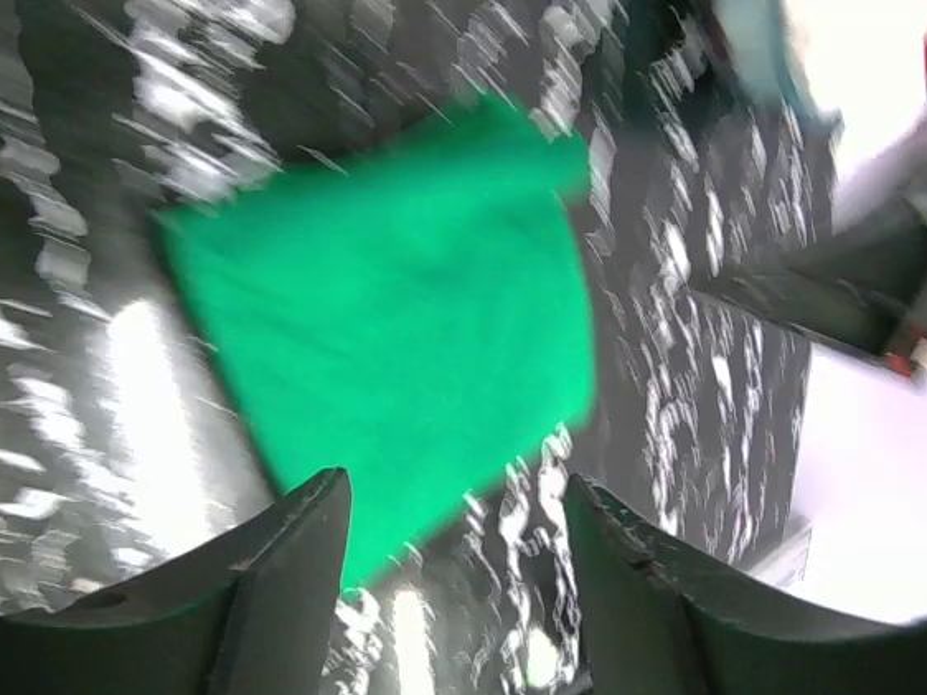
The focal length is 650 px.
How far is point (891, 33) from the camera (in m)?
0.467
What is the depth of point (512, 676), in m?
0.509
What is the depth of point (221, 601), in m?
0.071
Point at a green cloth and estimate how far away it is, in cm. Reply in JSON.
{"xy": [390, 304], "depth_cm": 31.9}
